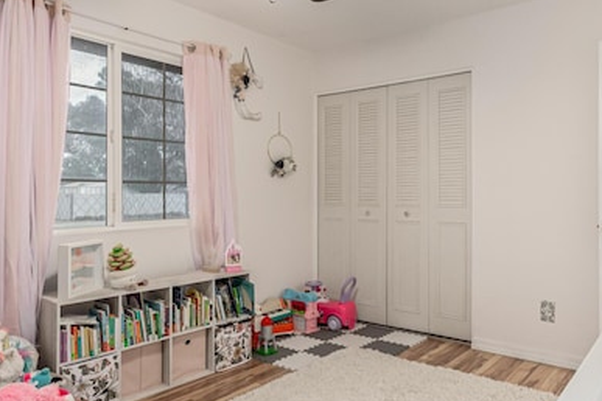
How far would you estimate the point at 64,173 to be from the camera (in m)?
2.82

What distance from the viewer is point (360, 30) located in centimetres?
374

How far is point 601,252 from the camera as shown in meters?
2.63

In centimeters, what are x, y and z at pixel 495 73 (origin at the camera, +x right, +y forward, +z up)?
(141, 327, 92)

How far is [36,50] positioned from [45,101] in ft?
0.88

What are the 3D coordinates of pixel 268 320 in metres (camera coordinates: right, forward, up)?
(-0.22, 3.46, -0.87)

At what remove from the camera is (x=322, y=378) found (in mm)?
2877

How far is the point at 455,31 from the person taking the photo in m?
3.46

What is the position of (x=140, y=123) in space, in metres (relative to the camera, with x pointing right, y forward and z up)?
(-1.05, 3.16, 0.51)

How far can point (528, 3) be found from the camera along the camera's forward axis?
308 cm

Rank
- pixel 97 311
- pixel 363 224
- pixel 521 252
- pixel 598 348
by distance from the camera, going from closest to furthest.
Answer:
pixel 598 348
pixel 97 311
pixel 521 252
pixel 363 224

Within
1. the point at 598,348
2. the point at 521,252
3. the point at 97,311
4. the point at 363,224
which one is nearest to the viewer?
the point at 598,348

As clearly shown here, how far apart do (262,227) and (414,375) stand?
5.55 ft

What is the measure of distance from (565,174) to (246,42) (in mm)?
2563

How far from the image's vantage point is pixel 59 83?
104 inches

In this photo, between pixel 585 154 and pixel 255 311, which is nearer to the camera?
pixel 585 154

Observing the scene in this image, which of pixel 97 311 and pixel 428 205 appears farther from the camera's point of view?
pixel 428 205

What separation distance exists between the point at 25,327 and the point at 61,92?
1.24 metres

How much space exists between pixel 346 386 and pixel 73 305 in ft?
5.27

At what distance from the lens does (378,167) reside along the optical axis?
13.1ft

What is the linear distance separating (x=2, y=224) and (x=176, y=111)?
4.32ft

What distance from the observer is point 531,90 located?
3.10 metres
